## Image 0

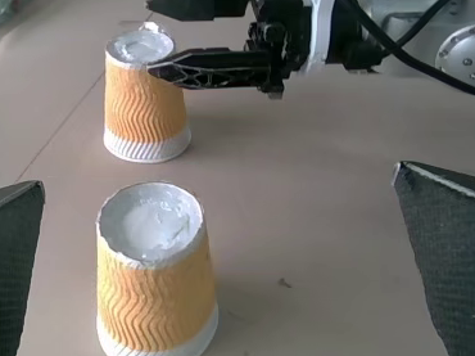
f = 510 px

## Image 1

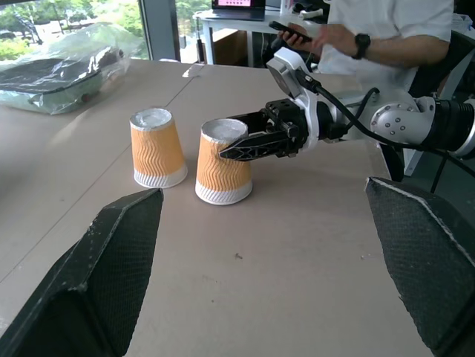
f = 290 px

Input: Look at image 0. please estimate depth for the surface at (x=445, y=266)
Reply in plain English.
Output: The surface at (x=445, y=266) lies at roughly 89 mm from the camera.
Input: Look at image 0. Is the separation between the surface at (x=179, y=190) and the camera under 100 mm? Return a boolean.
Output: false
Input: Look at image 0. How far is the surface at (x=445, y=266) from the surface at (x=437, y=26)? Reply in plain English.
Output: A straight line from the surface at (x=445, y=266) to the surface at (x=437, y=26) would be 280 mm long.
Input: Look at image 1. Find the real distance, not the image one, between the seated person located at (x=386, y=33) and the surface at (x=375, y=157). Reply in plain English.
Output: The real-world distance between the seated person located at (x=386, y=33) and the surface at (x=375, y=157) is approximately 698 mm.
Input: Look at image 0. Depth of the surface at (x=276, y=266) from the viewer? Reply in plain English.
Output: Seen from the camera, the surface at (x=276, y=266) lies at a depth of 328 mm.
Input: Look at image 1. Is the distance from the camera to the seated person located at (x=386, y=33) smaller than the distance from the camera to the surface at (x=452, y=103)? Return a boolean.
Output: false
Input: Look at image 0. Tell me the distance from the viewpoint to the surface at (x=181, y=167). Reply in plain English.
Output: Along the camera's viewing axis, the surface at (x=181, y=167) is 393 mm out.
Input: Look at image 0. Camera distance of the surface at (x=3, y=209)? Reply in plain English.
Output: The camera is separated from the surface at (x=3, y=209) by 76 mm.
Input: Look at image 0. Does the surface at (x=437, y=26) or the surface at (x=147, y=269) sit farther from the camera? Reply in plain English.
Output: Of the two, the surface at (x=437, y=26) and the surface at (x=147, y=269), the farther is the surface at (x=437, y=26).
